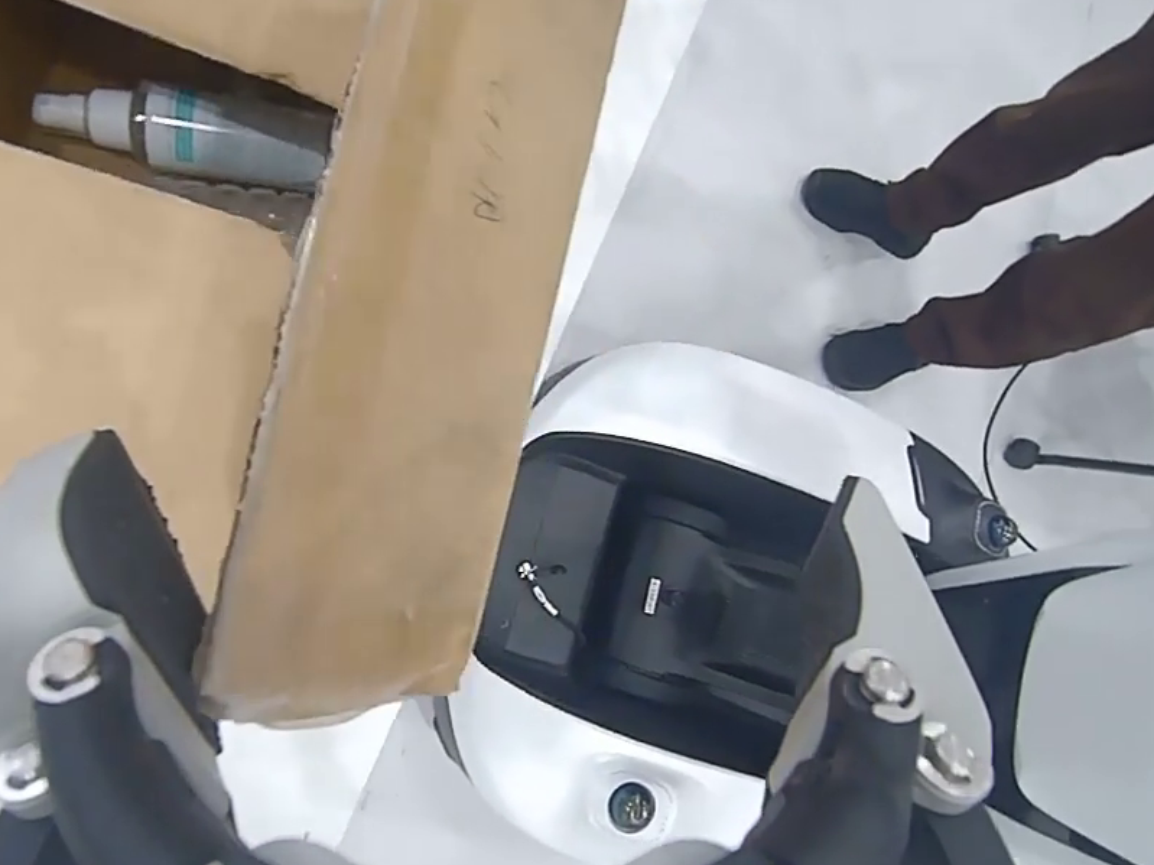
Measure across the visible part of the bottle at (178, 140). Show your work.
True span ≈ 3.9 cm
Edge pixels: (173, 174), (187, 90)
Apparent span = √((187 − 173)² + (174 − 90)²) = 85 px
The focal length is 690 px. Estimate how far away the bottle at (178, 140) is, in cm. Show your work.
Distance = focal length × true span / apparent span = 690 × 3.9 / 85 = 31.7 cm
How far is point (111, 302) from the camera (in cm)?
18.7
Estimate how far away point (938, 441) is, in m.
1.302
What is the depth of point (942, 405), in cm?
131.6
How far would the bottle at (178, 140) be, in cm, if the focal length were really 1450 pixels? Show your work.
Distance = focal length × true span / apparent span = 1450 × 3.9 / 85 = 66.5 cm
